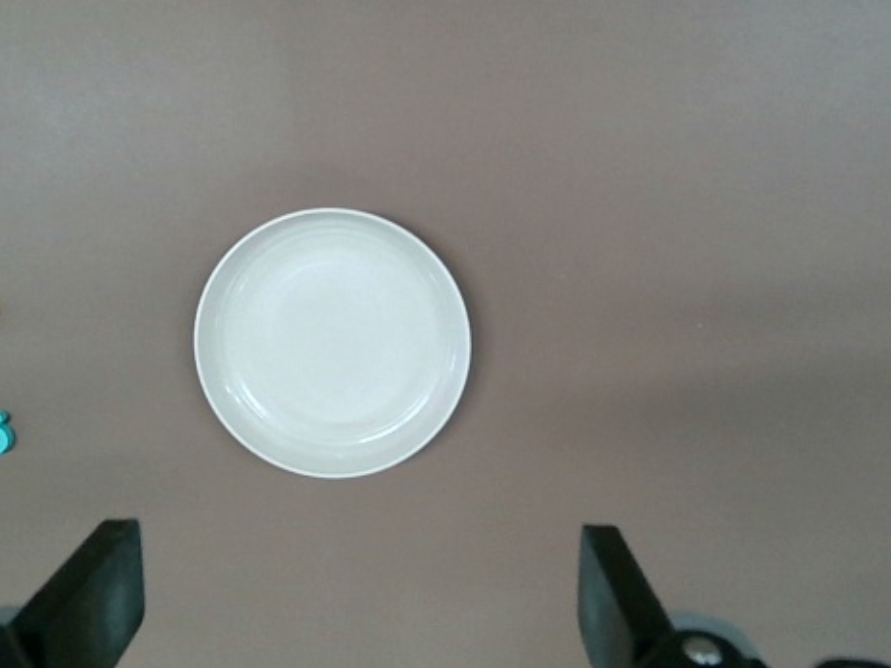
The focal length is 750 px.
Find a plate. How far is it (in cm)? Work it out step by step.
Pixel: (331, 334)
Edges: (195, 342), (470, 342)
Apparent span = 470 - 195 = 275 px
Physical span ≈ 20.0 cm
Distance from the camera = focal length * physical span / apparent span = 750 * 20.0 / 275 = 54.5 cm
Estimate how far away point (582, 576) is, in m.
0.145
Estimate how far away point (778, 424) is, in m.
0.562
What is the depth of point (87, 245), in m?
0.557
